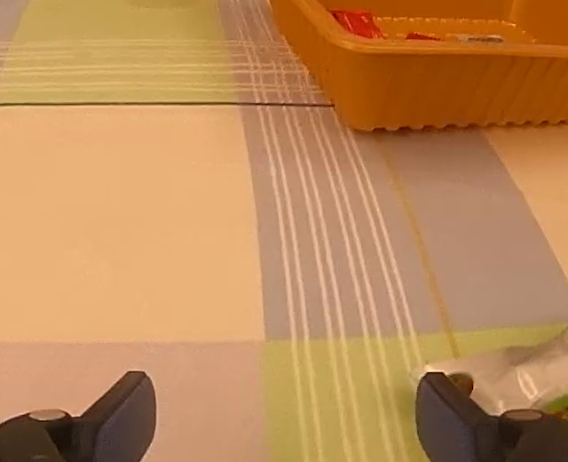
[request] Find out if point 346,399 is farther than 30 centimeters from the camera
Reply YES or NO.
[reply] NO.
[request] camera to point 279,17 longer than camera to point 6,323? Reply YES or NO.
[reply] YES.
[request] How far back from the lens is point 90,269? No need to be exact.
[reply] About 28 centimeters.
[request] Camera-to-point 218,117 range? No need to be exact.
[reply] About 37 centimeters.
